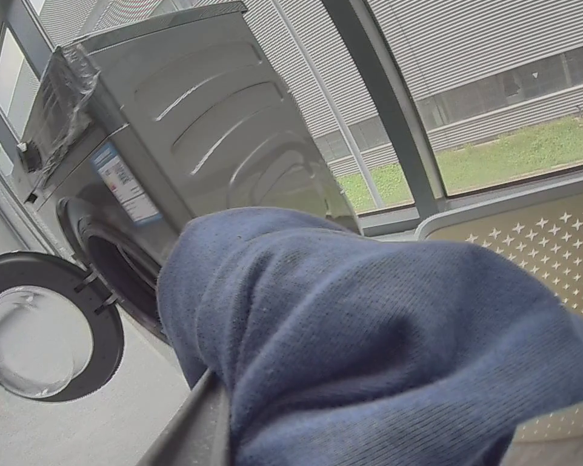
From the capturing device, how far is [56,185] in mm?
445

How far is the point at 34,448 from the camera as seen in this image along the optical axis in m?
0.923

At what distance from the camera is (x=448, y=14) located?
2.218 ft

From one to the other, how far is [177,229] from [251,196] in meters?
0.134

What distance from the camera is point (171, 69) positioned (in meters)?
0.364

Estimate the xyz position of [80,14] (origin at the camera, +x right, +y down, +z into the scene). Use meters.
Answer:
(-0.972, -1.018, 1.052)

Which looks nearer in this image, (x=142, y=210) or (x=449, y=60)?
(x=142, y=210)

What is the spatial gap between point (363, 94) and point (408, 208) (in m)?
0.428

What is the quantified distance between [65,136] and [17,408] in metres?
1.888

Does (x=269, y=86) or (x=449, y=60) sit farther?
(x=449, y=60)

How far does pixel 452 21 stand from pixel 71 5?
1.612 meters

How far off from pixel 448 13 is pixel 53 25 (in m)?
1.832

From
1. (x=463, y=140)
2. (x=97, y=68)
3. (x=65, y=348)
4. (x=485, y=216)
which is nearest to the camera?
(x=97, y=68)

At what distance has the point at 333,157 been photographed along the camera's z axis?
107.9 cm

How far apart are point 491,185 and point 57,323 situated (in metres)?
1.291

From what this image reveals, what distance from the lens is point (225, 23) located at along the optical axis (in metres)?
0.460

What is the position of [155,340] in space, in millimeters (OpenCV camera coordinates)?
(-354, 294, 775)

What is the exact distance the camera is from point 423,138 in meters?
0.882

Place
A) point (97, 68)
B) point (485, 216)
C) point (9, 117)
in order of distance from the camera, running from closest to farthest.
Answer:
point (97, 68) < point (485, 216) < point (9, 117)

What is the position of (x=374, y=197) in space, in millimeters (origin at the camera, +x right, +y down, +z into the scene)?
(296, -123, 1104)

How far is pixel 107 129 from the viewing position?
29.6cm

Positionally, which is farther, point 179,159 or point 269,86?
point 269,86

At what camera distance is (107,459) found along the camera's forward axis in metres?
0.786
